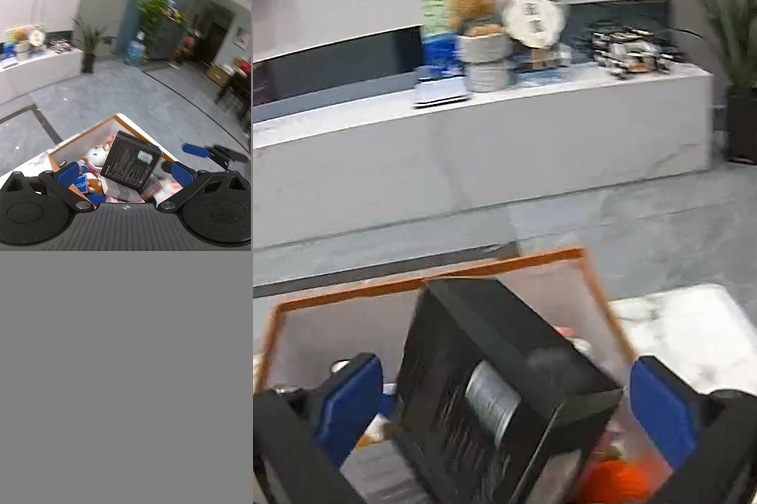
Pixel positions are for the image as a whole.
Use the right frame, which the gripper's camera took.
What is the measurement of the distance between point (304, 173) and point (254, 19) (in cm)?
52.2

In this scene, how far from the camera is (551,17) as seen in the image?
1440 mm

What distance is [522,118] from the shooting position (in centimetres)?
142.0

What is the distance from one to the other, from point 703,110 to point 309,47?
1.183 m

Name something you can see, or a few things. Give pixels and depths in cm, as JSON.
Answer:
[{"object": "white marbled tabletop", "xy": [699, 328], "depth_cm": 44.8}, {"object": "black box", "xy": [497, 401], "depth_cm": 22.1}, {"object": "open container", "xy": [595, 289], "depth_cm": 33.9}]

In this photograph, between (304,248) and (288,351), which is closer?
(288,351)

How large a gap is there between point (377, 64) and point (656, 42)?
839 millimetres

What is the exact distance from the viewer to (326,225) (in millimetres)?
1498

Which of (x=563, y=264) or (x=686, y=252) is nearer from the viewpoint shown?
(x=563, y=264)

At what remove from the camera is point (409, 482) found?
10.28 inches

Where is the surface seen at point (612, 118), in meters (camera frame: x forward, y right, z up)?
(1.451, 0.296, 0.367)

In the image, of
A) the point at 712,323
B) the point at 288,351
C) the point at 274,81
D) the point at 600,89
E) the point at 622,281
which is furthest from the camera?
the point at 274,81

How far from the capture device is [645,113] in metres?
1.454

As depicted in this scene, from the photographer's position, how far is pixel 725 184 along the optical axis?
58.60 inches

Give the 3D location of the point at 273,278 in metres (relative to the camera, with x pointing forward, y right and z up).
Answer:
(1.365, -0.620, -0.073)

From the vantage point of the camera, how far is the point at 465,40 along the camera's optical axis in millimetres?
1385

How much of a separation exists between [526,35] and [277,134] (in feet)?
2.479

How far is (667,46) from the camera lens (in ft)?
4.938
